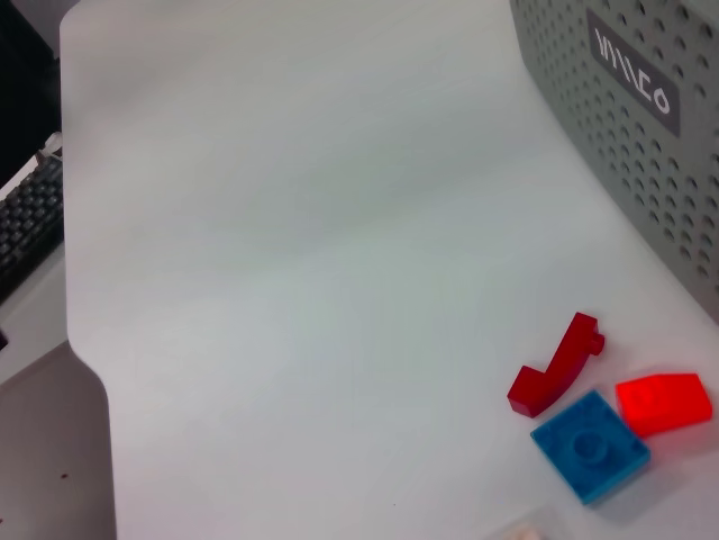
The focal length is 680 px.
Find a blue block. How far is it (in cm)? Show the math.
Position in the image: (588, 443)
Edge pixels: (559, 471), (622, 422)
Size in the image = √((622 - 559)² + (471 - 422)²) = 80 px
True size ≈ 3.0 cm
Depth = focal length · true size / size in the image = 680 · 3.0 / 80 = 25.5 cm
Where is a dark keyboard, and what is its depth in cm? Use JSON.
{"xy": [30, 210], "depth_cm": 81.4}
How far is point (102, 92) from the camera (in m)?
0.547
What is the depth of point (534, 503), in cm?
26.6
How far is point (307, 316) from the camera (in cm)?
35.4
